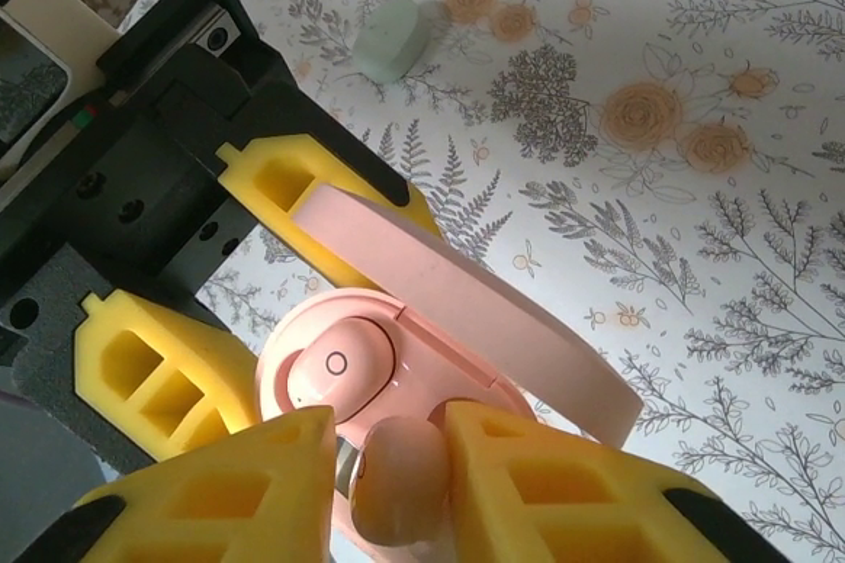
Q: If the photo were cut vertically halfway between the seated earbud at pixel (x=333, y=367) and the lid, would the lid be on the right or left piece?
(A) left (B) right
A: B
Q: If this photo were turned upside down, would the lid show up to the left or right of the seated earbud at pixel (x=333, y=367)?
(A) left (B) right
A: A
